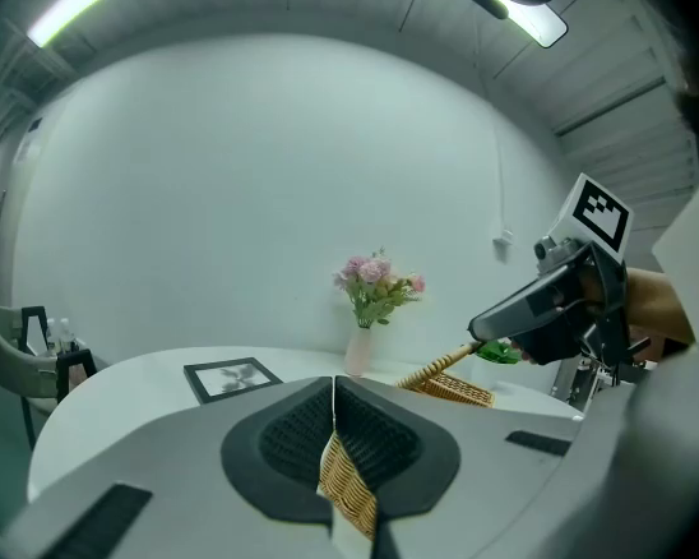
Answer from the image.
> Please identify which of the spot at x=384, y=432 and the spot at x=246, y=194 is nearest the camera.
the spot at x=384, y=432
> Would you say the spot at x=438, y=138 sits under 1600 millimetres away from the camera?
yes
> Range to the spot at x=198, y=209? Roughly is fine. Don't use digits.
five hundred nineteen millimetres
